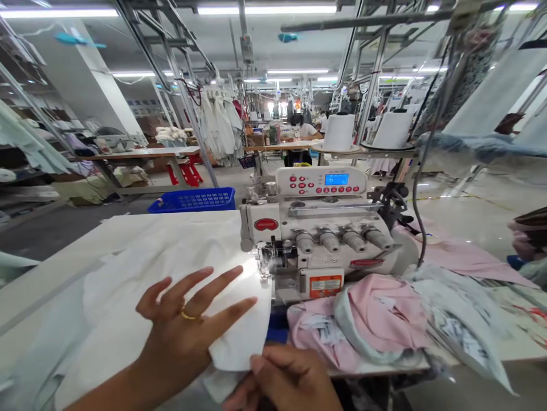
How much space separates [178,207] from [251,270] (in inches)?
85.16

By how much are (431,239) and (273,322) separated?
47.7 cm

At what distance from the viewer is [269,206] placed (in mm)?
251

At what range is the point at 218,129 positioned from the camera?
2.366 meters

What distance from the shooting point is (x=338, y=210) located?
0.281 metres

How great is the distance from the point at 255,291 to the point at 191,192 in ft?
6.769

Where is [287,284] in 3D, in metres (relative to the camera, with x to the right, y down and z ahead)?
(0.024, 0.175, 0.305)

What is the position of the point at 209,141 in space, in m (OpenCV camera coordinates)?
(-0.935, -1.240, 2.716)

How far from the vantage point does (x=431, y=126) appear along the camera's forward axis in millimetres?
427

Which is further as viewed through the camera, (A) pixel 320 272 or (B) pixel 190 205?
(B) pixel 190 205

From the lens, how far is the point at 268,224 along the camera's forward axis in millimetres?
256

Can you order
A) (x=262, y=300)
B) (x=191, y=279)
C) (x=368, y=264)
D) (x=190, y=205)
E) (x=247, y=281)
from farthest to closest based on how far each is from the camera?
1. (x=190, y=205)
2. (x=368, y=264)
3. (x=247, y=281)
4. (x=262, y=300)
5. (x=191, y=279)

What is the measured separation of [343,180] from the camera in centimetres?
30.5

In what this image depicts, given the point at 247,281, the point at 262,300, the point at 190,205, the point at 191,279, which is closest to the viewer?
the point at 191,279

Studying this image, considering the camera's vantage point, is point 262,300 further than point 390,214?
No

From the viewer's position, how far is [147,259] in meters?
0.424

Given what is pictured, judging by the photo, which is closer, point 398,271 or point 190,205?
point 398,271

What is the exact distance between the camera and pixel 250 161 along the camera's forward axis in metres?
2.226

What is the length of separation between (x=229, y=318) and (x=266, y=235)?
127 mm

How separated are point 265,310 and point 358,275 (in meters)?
0.189

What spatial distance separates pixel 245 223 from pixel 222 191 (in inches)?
76.91

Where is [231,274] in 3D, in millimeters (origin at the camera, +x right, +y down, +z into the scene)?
(-46, 100, 202)

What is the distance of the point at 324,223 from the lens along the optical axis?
26.3 centimetres
